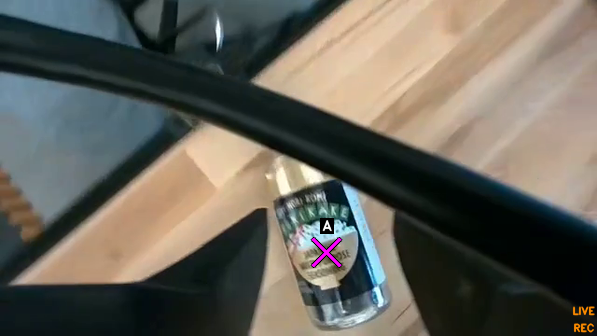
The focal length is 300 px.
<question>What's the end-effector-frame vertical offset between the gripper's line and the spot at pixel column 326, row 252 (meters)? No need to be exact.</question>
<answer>down by 0.06 m</answer>
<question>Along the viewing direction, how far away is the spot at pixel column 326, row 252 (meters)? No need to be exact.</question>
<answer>about 0.18 m</answer>
